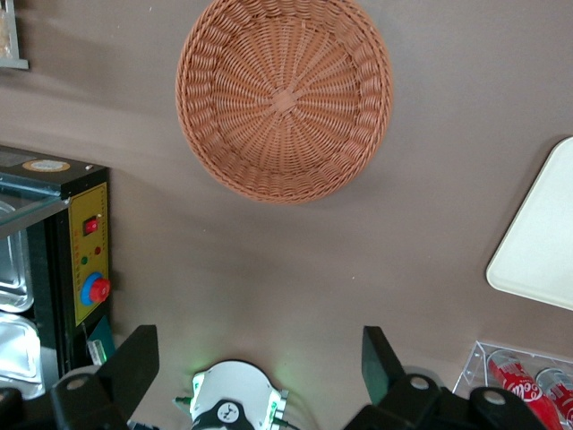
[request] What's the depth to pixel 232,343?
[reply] 69.5 cm
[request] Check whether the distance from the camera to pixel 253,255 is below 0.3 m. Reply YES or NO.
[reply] NO
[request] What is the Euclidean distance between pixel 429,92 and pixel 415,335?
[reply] 42.7 cm
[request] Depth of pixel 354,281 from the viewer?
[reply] 61.7 cm
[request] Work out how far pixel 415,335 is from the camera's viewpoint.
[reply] 64.6 cm
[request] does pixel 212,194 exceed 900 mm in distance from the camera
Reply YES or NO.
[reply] NO
